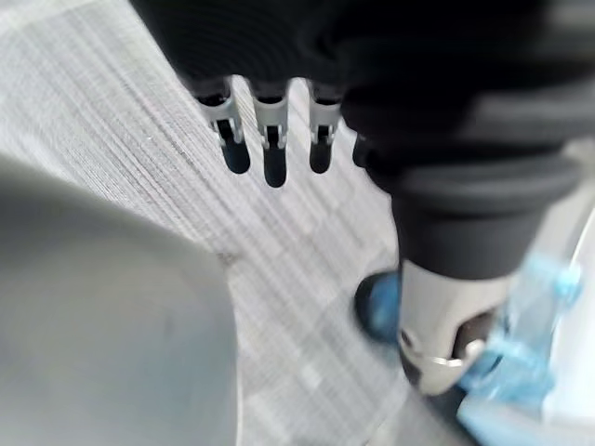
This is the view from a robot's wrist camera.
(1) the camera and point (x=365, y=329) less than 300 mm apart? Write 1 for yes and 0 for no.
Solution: 0
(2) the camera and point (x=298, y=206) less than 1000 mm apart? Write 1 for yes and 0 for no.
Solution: 1
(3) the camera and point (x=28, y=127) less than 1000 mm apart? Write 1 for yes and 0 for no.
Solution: 1
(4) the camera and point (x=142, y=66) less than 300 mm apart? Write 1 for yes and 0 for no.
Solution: 0
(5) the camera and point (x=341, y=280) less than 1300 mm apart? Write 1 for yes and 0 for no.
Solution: 1
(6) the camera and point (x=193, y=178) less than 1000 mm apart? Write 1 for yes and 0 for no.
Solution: 1
